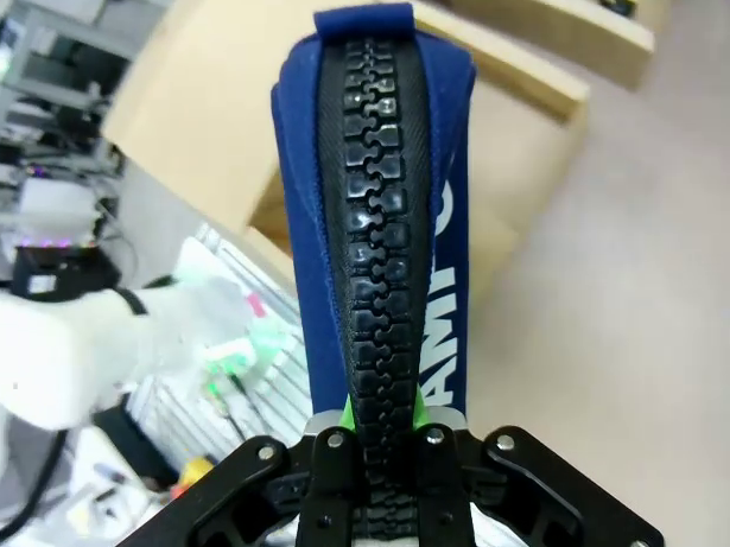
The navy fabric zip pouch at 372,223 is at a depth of 0.092 m.
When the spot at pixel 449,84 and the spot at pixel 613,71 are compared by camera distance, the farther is the spot at pixel 613,71.
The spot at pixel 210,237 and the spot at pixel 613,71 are 0.581 m apart.
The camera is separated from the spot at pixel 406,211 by 0.092 m.
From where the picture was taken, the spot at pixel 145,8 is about 1.825 m away.
